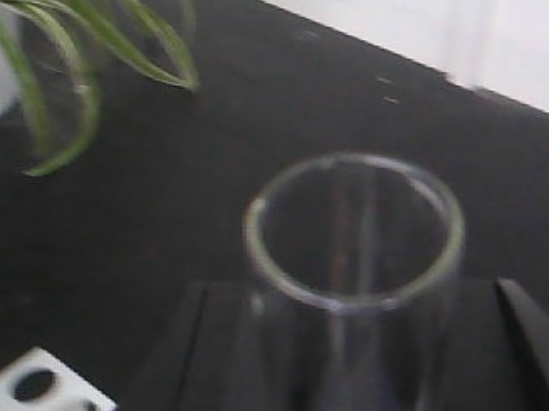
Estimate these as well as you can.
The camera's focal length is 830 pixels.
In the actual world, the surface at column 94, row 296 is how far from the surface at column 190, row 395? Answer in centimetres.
55.4 centimetres

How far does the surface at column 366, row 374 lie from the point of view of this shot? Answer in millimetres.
88 millimetres

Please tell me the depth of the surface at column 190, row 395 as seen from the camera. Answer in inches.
3.8 inches

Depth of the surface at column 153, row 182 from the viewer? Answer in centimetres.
74.1 centimetres

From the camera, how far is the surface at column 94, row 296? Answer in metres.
0.635 metres

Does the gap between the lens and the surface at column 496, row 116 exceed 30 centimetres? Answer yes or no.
yes

